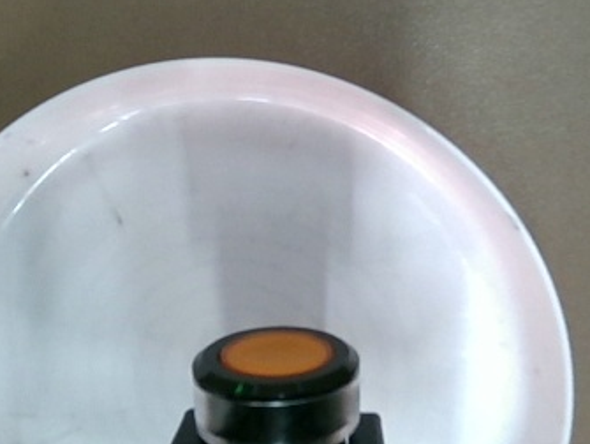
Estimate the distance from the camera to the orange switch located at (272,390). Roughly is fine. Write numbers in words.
five inches
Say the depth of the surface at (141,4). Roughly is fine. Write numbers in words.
seven inches
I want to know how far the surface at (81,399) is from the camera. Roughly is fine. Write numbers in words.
eight inches
